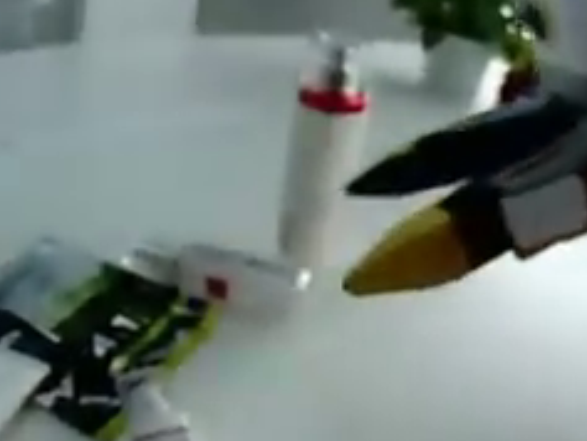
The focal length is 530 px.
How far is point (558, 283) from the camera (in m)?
0.44
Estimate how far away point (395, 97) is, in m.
0.91
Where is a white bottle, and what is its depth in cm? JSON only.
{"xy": [333, 107], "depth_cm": 30.5}
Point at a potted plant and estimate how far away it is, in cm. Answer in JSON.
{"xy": [464, 3], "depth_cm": 92.3}
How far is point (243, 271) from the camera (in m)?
0.31
